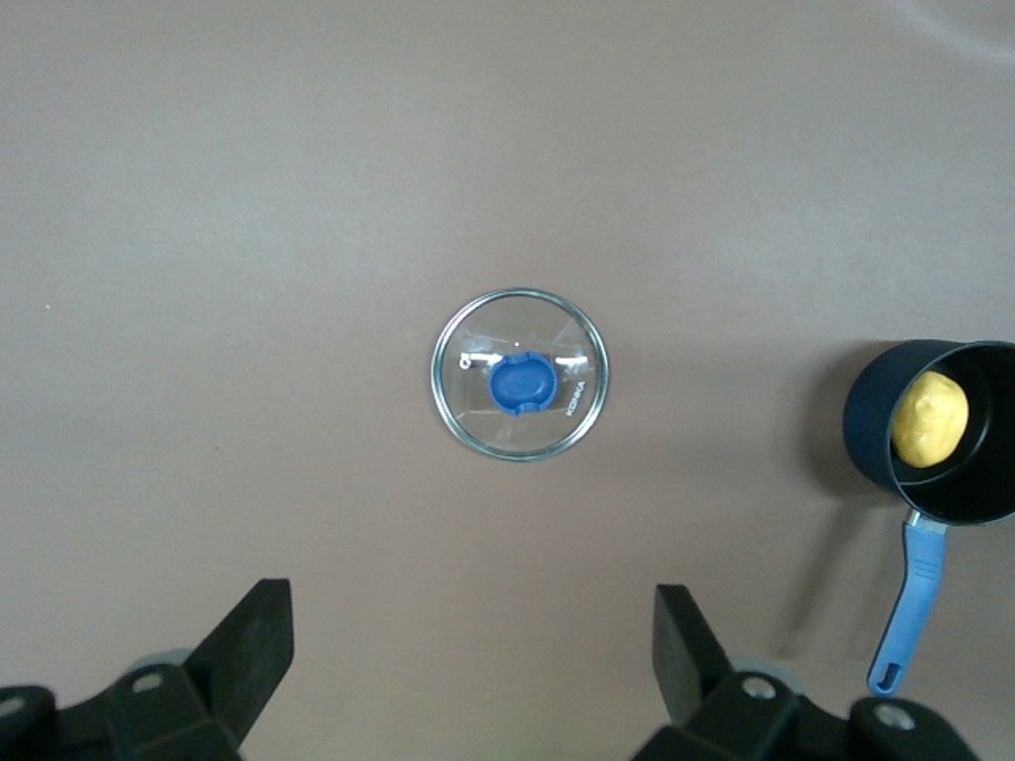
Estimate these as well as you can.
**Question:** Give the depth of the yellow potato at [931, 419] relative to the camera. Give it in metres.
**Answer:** 0.562 m

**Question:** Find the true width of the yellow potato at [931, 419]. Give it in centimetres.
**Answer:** 6.2 cm

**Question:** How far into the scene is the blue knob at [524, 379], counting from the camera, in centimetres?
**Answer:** 56.4 cm

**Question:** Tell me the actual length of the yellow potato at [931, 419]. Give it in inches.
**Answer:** 3.4 in

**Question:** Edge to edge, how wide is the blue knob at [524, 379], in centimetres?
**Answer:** 6.4 cm

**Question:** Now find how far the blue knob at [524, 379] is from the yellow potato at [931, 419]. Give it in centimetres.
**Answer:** 37.7 cm

